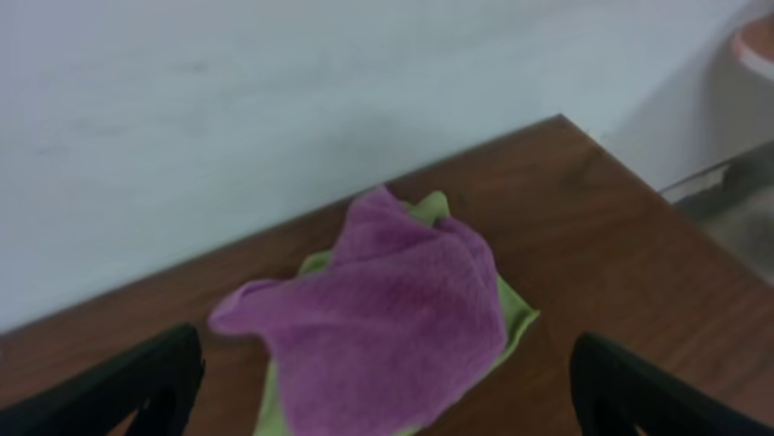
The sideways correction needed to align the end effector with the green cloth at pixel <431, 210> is 1.7 in right.
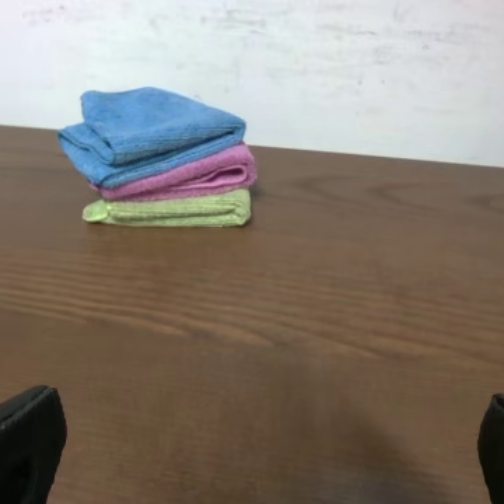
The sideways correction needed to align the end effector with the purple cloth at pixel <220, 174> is 1.9 in left.
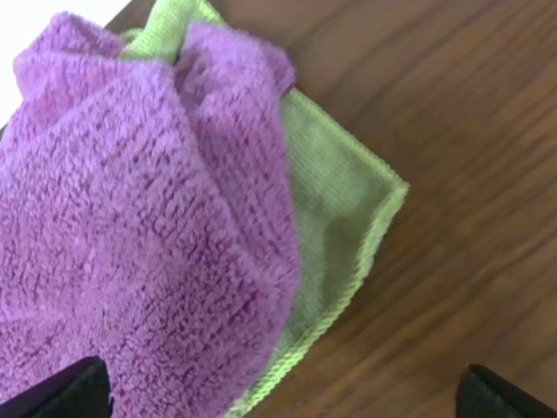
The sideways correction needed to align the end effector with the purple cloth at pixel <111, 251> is 1.9 in left.
